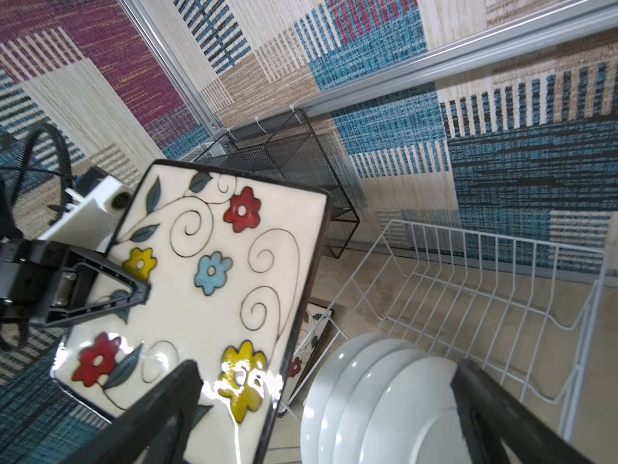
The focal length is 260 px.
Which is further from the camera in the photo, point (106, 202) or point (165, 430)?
point (106, 202)

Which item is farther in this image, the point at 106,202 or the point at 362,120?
the point at 362,120

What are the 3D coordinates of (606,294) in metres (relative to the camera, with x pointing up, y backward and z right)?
(-0.090, -0.371, 0.462)

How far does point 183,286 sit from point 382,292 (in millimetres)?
449

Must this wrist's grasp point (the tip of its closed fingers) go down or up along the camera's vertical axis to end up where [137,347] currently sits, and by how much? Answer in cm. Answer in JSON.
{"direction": "down", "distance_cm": 4.4}

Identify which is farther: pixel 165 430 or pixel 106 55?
pixel 106 55

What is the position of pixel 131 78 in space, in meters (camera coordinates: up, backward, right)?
(0.360, -0.681, -0.440)

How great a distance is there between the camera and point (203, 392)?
0.213 meters

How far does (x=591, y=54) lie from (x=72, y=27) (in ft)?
3.043

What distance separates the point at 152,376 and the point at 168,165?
0.187 meters

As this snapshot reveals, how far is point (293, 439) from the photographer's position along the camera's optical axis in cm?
45.4

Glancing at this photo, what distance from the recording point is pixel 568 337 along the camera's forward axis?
35.8 cm

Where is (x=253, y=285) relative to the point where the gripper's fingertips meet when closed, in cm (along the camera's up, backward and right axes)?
(0.8, -12.6, -5.1)

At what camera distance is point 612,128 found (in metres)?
0.298

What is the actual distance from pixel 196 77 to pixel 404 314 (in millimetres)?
759

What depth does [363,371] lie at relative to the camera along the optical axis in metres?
0.291

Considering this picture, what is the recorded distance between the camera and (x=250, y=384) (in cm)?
20.1

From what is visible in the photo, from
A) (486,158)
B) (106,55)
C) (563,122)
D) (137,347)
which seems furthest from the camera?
(106,55)

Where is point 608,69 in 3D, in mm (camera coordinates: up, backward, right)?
(173, -271, 342)

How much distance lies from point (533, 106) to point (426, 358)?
1.131 feet

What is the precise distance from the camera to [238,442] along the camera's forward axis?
0.193 m

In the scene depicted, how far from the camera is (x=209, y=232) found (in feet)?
0.817

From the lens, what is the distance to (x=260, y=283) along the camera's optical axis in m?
0.220

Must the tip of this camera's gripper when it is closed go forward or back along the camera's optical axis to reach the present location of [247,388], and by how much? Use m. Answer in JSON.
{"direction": "forward", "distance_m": 0.107}

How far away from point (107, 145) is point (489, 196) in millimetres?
847

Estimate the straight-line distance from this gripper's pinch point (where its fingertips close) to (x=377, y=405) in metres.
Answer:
0.210

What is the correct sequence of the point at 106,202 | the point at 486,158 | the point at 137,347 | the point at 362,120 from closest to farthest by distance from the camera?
the point at 137,347 < the point at 106,202 < the point at 486,158 < the point at 362,120
